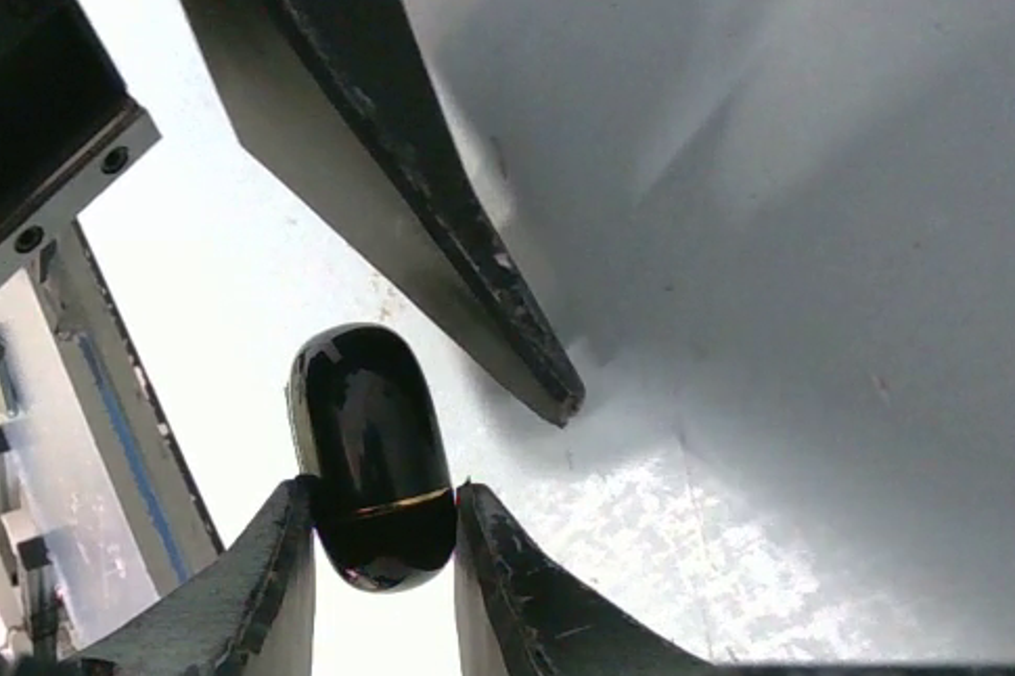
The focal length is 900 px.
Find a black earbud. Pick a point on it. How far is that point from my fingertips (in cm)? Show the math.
Where the fingertips would meet: pixel (389, 499), depth ≈ 14.9 cm
Black earbud: pixel (356, 390), depth ≈ 13.7 cm
Forward = object depth - fingertip depth = 13.7 - 14.9 = -1.2 cm
Right of the fingertips ≈ -0.5 cm
Down from the fingertips ≈ -1.8 cm
Distance = √(forward² + right² + down²) = √((-1.2)² + (-0.5)² + (-1.8)²) = 2.2 cm
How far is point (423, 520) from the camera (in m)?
0.14
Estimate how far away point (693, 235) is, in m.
0.12
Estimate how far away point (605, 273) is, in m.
0.14
